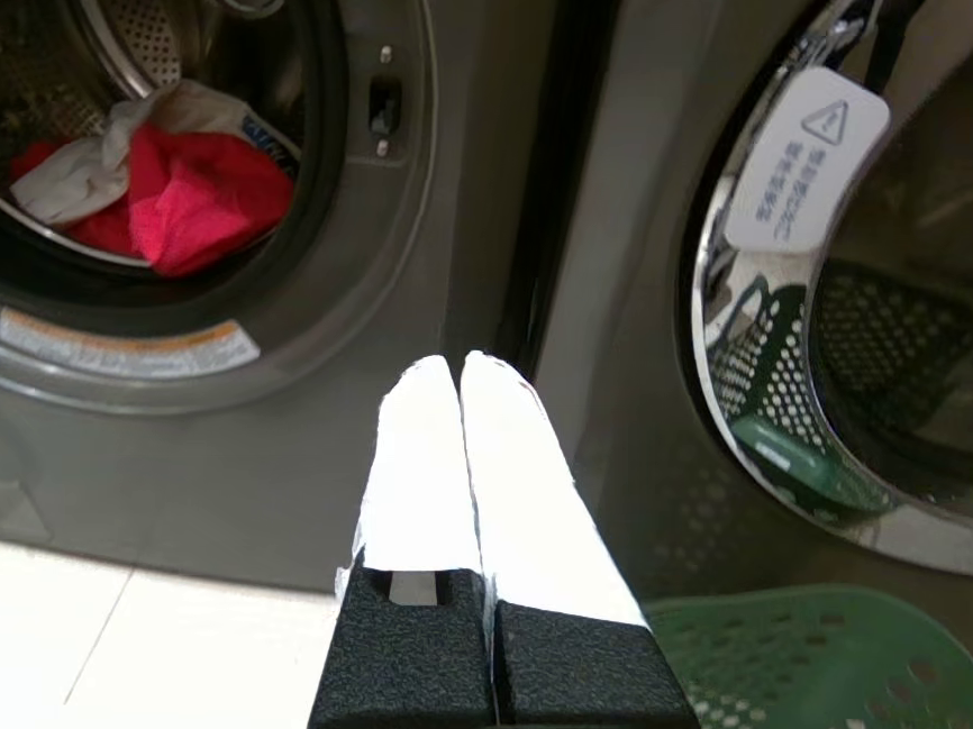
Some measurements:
the warning sticker at pixel (826, 121) physical width ... 5.4cm
nearer to lens (the pink-red garment at pixel (207, 198) / the warning sticker at pixel (826, 121)) ... the warning sticker
the laundry basket at pixel (846, 700) observed depth ... 59.6cm
